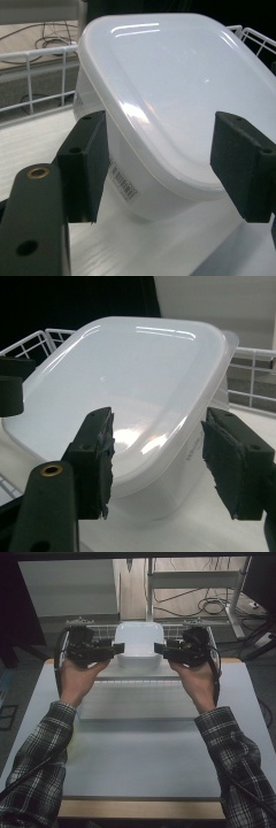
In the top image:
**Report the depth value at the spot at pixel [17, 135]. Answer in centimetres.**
42.2

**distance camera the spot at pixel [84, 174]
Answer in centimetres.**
8.2

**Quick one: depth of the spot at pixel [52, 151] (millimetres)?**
413

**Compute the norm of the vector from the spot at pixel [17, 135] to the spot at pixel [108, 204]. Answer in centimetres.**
19.9

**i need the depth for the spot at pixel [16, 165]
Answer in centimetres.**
38.3

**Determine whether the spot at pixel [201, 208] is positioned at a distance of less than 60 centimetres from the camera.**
yes

